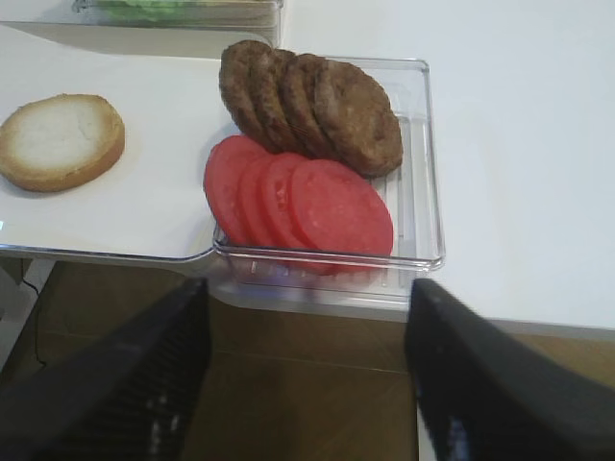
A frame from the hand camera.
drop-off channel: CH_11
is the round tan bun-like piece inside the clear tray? No, it's outside it.
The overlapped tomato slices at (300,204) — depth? 0.285 meters
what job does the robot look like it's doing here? It looks like a burger assembly task, picking or sorting ingredients.
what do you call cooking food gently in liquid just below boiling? Simmering
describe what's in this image A clear tray holds overlapping brown patties and red tomato-like slices on a white surface, with a round tan bun-like piece to the left, part of another clear container behind, and dark blurry gripper fingers at the bottom.
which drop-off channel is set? The drop-off channel is CH_11.
